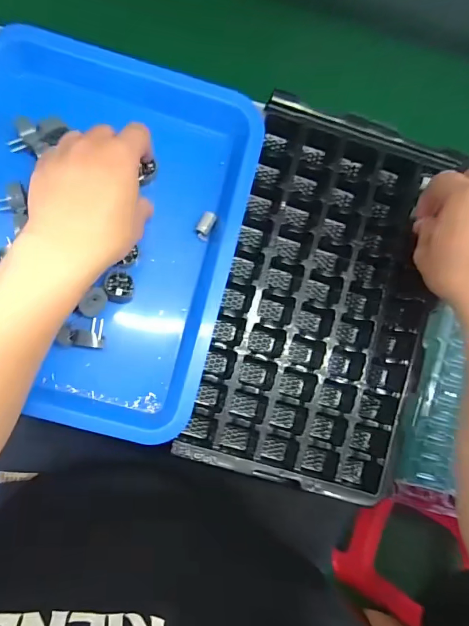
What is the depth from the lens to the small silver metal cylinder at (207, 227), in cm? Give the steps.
Edge pixels: (213, 212), (199, 238)
True span across the line of sight ≈ 2.9 cm
Span in the image = √((213 − 199)² + (238 − 212)²) = 30 px
Focal length ≈ 400 px
Depth = focal length × true span ÷ span in the image = 400 × 2.9 ÷ 30 = 38.7 cm
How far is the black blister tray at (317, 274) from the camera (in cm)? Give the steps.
Edge pixels: (373, 125), (274, 482)
True span across the line of sight ≈ 35.9 cm
Span in the image = √((373 − 274)² + (482 − 125)²) = 370 px
Depth = focal length × true span ÷ span in the image = 400 × 35.9 ÷ 370 = 38.8 cm
